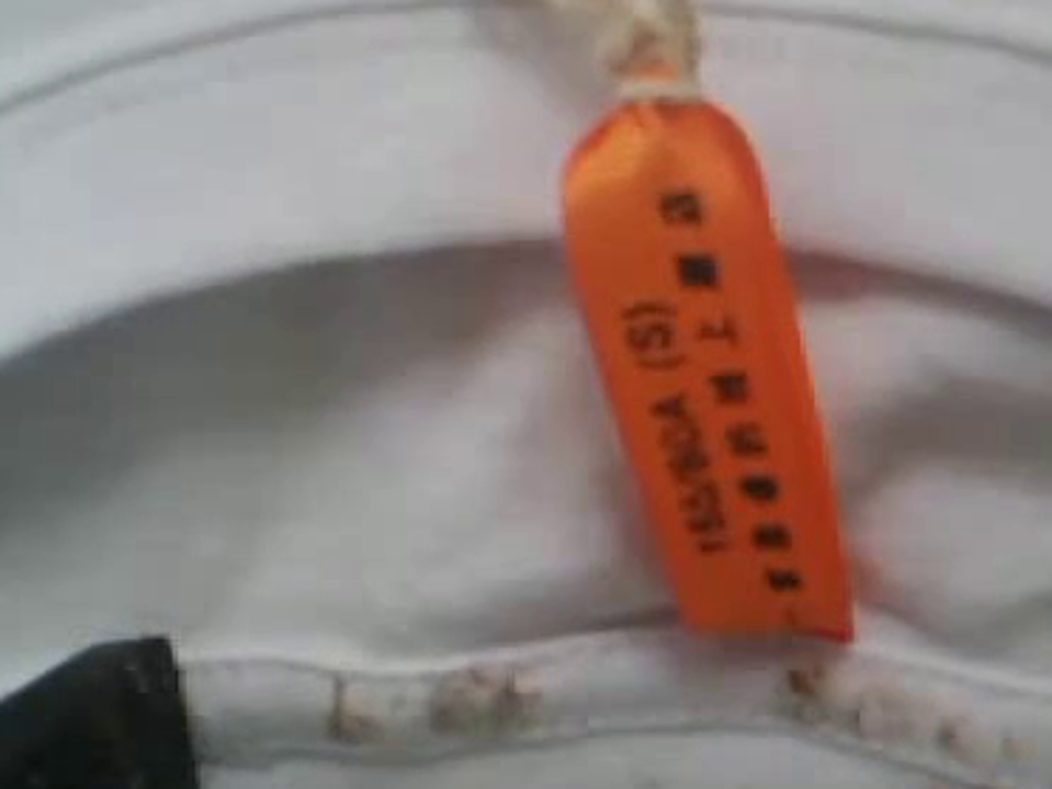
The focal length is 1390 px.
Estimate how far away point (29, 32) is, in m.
0.104
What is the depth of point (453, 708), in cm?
11.8
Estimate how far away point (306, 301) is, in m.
0.110
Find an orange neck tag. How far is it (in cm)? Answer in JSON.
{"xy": [682, 281], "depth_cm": 9.7}
